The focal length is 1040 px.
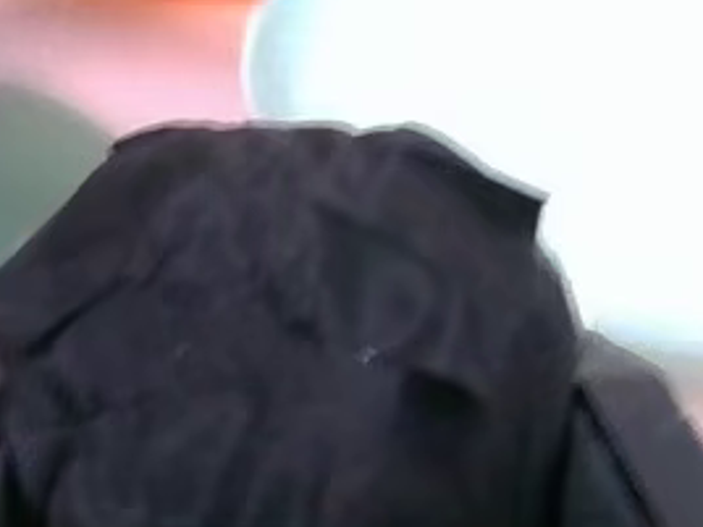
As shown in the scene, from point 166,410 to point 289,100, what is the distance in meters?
0.17

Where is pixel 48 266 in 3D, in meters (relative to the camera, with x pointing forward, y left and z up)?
(0.075, 0.023, 0.000)

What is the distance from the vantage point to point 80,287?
73mm

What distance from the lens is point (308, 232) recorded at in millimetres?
73

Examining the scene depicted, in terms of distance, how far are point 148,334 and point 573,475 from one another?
0.101 ft

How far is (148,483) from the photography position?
0.07 metres

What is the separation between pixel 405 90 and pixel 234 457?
0.610ft

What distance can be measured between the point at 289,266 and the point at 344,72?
7.18 inches

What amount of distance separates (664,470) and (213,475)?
0.095 feet

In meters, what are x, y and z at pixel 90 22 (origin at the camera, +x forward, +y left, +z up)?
(0.286, 0.073, 0.068)

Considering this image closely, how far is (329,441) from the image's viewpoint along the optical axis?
0.215 feet

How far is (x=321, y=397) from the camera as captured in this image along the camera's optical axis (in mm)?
67

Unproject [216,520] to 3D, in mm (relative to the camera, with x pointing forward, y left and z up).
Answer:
(64, 8, -16)

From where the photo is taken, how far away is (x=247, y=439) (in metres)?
0.07

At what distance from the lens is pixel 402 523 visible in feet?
0.22

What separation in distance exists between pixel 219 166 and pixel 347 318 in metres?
0.02

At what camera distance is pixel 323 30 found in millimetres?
262

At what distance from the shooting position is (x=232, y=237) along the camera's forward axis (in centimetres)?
7.3
